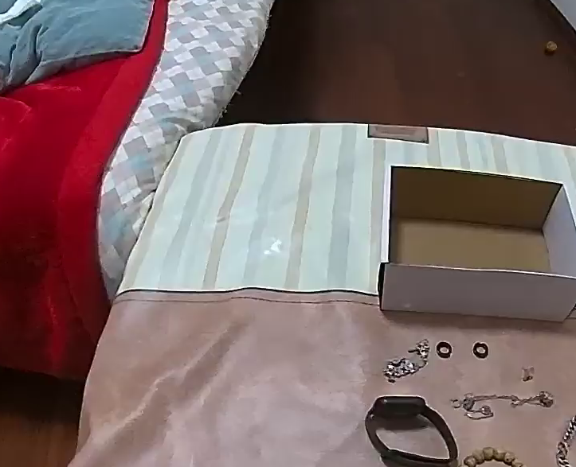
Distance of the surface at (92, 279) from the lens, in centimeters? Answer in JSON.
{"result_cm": 54}
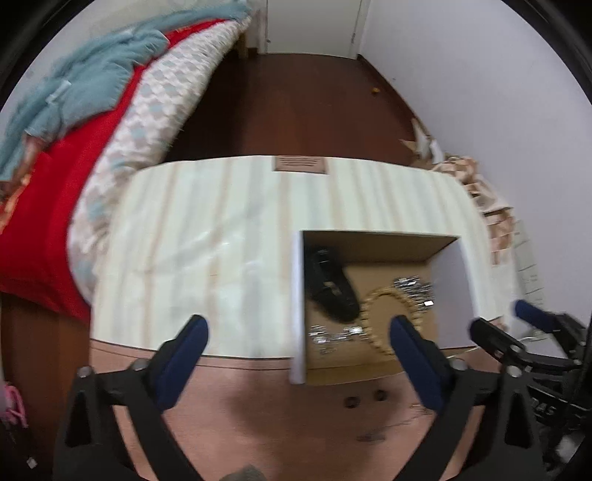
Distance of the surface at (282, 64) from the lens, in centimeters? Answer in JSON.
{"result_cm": 134}
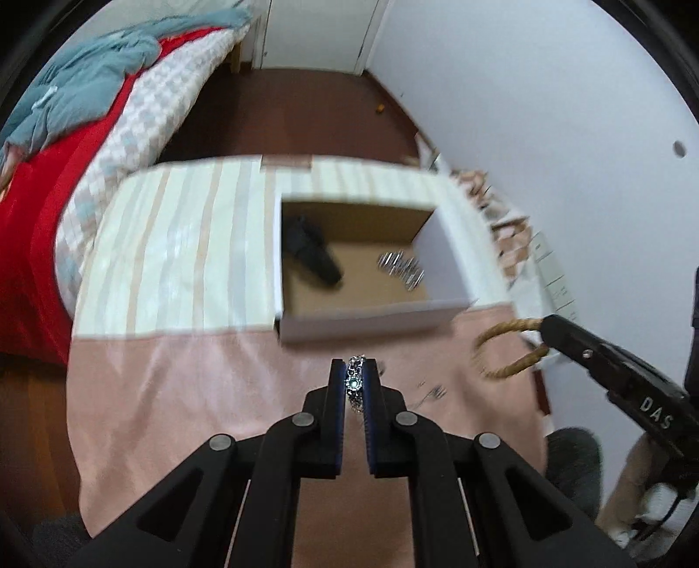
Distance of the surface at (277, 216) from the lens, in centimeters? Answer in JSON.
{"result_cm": 22}
